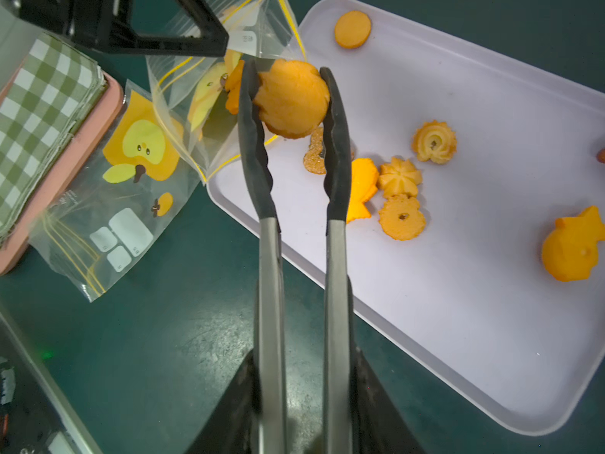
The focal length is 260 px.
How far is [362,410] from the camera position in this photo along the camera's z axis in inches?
2.66

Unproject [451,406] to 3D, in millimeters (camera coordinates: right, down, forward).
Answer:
(127, 143, 224)

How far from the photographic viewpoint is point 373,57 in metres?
0.293

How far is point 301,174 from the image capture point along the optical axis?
28.8 cm

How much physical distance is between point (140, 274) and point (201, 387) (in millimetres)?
143

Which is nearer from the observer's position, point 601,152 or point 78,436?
point 601,152

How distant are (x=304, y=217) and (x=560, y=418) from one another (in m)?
0.256

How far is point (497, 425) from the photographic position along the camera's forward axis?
0.705ft

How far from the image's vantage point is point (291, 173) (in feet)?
0.955

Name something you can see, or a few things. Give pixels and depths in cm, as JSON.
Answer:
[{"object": "orange fish", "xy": [571, 249], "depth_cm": 20.8}, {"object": "round orange cookie", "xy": [293, 98], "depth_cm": 11.4}]

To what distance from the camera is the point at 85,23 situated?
12.6cm

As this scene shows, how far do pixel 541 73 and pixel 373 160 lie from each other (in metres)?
0.173

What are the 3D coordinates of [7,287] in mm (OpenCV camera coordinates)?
(-409, 78, 359)

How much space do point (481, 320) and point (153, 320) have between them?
337mm

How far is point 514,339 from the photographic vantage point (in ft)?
0.724

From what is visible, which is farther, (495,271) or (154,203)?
(154,203)

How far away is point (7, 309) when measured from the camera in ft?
1.157

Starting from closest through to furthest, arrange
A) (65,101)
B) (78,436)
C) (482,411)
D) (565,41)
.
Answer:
(482,411) → (565,41) → (78,436) → (65,101)
